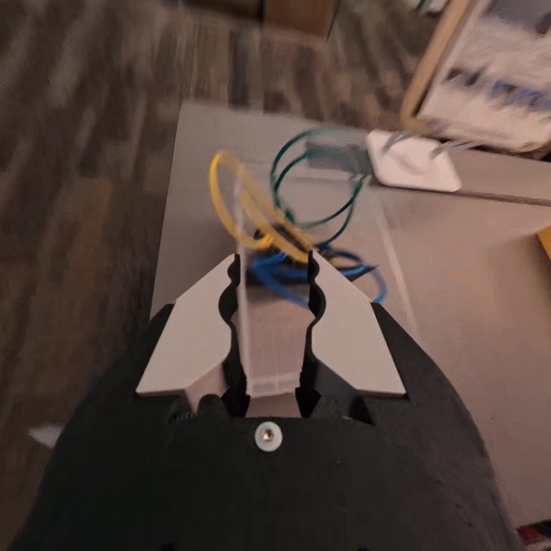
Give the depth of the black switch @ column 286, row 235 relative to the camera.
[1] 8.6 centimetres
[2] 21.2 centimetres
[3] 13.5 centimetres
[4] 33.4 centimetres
[4] 33.4 centimetres
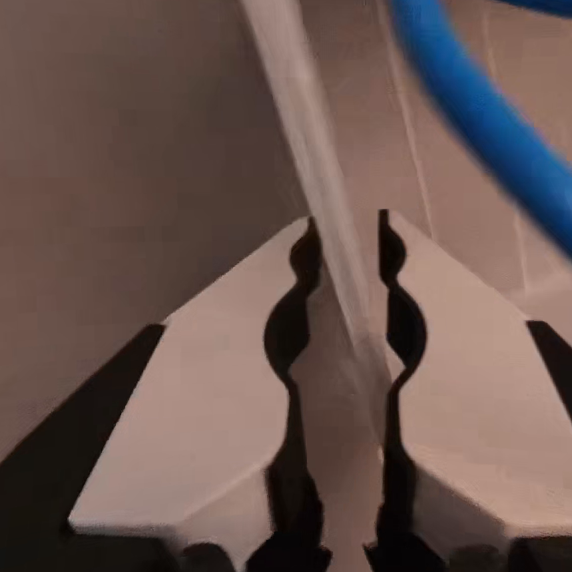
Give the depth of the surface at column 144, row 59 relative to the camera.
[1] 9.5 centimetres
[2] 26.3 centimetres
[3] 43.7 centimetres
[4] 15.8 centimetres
[4] 15.8 centimetres
